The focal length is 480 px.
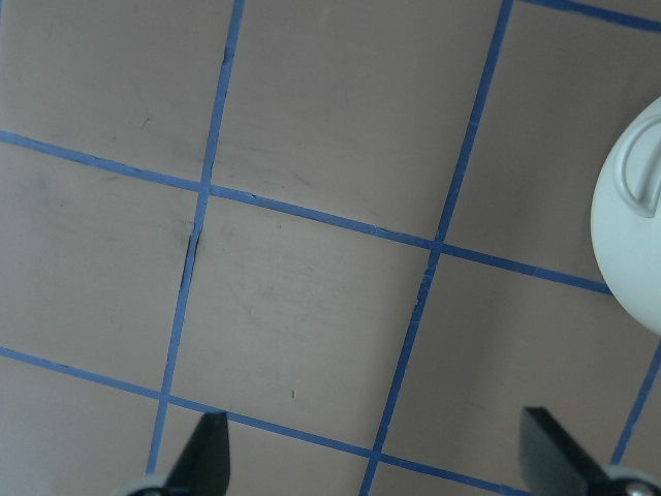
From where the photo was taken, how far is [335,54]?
44.8 centimetres

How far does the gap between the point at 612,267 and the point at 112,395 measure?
0.521 m

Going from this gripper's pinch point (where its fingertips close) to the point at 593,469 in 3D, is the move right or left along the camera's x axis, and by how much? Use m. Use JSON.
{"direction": "right", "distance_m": 0.048}

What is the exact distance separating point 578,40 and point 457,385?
348 mm

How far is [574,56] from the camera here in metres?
0.429

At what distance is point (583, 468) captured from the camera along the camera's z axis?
111 millimetres

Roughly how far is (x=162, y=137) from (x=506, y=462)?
19.27 inches

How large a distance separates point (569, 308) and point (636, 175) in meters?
0.164

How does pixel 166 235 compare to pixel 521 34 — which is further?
pixel 166 235

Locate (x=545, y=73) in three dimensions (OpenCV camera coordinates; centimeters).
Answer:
(19.2, -15.8, 43.4)

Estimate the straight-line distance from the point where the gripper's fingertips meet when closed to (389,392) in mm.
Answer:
359

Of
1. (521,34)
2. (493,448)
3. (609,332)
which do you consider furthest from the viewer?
(493,448)

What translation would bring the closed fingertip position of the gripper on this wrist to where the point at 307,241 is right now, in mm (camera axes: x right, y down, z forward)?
(-40, -64, 322)

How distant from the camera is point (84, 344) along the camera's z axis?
1.727 ft

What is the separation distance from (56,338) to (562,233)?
0.544 meters

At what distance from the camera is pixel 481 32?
43.3 cm

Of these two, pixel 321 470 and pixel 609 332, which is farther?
pixel 321 470

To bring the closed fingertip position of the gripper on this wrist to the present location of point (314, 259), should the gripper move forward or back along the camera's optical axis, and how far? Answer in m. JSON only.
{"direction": "forward", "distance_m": 0.324}

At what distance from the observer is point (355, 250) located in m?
0.479

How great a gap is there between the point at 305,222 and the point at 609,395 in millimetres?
354

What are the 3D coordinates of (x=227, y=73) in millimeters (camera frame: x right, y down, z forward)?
(-103, -167, 460)

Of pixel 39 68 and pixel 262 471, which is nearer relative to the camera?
pixel 39 68

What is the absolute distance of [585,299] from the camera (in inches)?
18.41

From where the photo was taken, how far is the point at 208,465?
0.123 meters

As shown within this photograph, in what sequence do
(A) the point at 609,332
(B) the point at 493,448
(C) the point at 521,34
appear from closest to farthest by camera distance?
(C) the point at 521,34, (A) the point at 609,332, (B) the point at 493,448

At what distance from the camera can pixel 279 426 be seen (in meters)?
0.522

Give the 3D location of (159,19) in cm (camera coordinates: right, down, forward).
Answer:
(-16.8, -21.8, 45.6)
